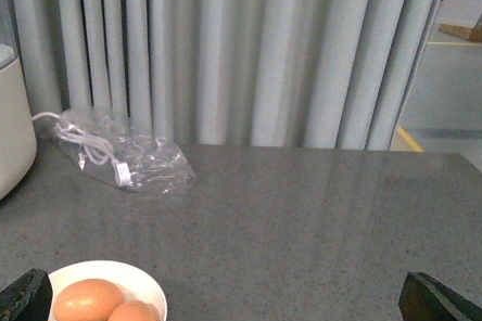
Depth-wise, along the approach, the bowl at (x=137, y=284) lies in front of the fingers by 0.211 m.
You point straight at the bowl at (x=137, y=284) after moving 0.049 m to the left and 0.196 m down.
